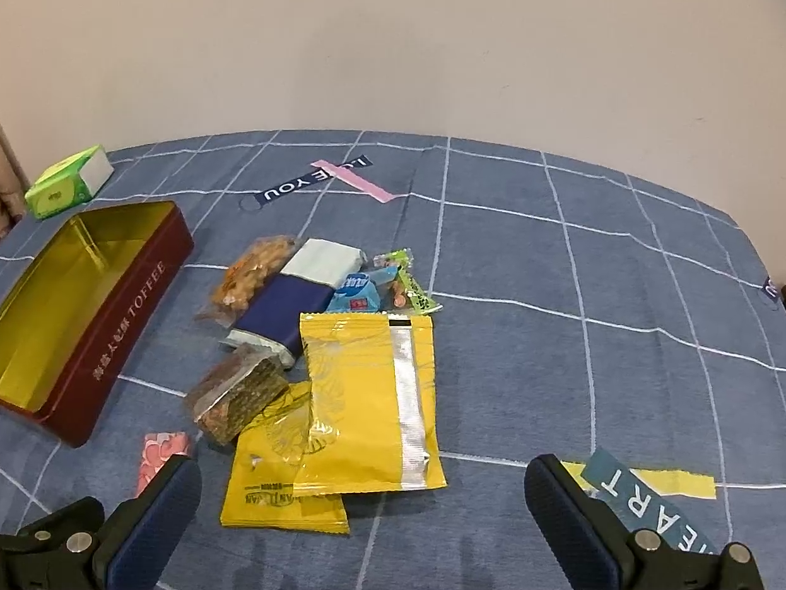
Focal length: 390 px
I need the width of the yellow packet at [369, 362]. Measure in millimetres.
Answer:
approx. 60 mm
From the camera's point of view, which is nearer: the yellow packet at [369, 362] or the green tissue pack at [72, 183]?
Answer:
the yellow packet
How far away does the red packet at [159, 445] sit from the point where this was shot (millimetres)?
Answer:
approx. 207 mm
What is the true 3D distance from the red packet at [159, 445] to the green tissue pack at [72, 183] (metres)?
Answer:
approx. 0.494 m
